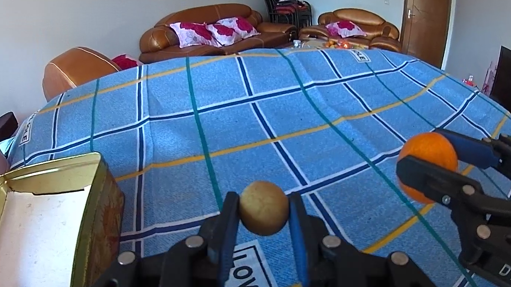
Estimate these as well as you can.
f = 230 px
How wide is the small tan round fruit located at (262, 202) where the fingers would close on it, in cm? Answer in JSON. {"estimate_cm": 2.4}
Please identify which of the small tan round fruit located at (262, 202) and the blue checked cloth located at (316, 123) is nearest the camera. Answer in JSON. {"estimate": "small tan round fruit"}
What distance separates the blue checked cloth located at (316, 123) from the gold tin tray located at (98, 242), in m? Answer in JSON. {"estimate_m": 0.263}
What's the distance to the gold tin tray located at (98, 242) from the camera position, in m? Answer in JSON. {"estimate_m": 0.115}
